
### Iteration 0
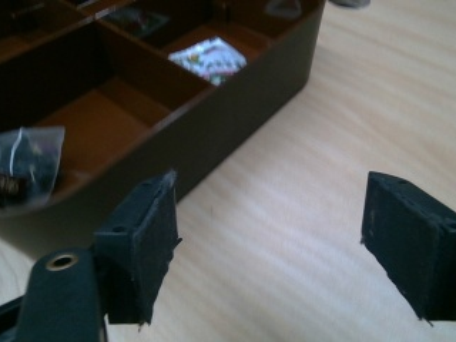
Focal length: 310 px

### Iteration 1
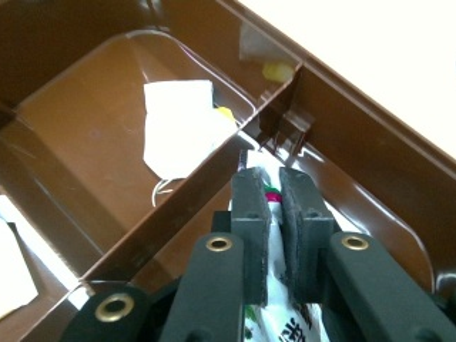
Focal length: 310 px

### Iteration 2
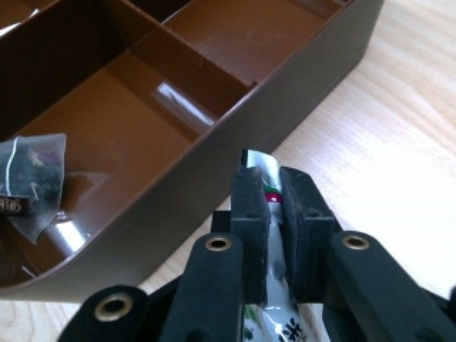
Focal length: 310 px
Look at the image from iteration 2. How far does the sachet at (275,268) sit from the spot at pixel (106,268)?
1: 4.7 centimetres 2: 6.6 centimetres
2


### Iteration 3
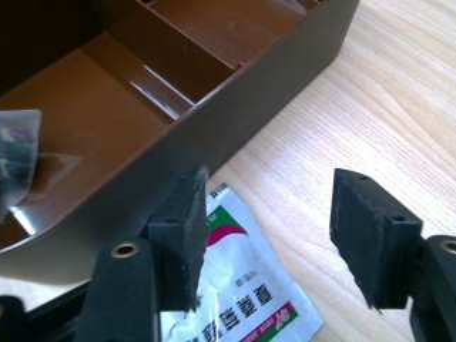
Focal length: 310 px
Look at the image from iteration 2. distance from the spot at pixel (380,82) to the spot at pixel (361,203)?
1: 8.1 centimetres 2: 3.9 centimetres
1

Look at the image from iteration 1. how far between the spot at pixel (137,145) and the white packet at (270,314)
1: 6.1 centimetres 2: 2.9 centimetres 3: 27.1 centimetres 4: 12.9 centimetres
4


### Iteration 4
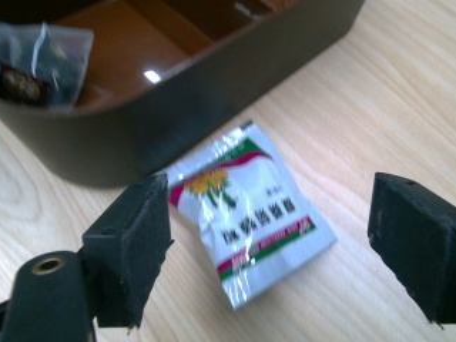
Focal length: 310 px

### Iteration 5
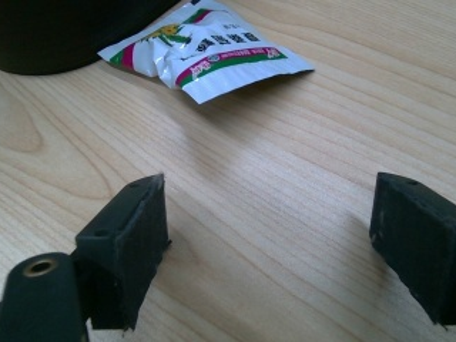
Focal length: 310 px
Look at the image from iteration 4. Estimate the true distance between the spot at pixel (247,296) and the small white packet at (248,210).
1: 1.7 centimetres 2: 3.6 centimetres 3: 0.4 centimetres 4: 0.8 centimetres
2

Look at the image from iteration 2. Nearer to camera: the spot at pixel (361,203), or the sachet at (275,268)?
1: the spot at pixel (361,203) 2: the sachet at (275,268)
2

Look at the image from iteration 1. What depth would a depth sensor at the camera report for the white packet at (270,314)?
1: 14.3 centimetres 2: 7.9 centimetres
2

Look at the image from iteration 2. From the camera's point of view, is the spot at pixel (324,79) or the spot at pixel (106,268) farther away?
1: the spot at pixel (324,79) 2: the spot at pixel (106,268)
1

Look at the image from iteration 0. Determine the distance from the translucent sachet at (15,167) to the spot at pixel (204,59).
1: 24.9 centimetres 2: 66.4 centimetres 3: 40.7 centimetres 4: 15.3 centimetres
4

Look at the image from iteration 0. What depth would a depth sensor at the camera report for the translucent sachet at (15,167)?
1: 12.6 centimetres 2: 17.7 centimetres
2

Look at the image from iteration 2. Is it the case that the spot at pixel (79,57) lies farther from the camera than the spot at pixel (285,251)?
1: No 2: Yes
2

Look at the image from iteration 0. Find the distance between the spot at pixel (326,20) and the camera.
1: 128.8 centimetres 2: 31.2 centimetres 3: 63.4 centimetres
2

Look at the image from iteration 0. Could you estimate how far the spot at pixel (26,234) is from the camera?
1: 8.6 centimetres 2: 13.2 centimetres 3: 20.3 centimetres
2

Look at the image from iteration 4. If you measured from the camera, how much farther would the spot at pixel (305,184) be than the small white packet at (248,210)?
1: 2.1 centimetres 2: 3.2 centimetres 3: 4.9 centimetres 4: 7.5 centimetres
2

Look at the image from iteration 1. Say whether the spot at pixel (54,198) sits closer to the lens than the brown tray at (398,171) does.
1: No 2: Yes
1

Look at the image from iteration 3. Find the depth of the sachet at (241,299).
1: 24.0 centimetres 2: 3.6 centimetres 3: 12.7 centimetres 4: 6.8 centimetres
3

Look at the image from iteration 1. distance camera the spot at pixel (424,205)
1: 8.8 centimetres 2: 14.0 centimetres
2

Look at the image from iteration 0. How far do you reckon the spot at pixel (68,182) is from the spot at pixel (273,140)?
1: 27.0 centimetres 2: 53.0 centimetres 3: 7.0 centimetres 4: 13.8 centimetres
4

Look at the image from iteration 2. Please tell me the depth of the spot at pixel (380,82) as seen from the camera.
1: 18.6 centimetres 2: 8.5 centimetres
1

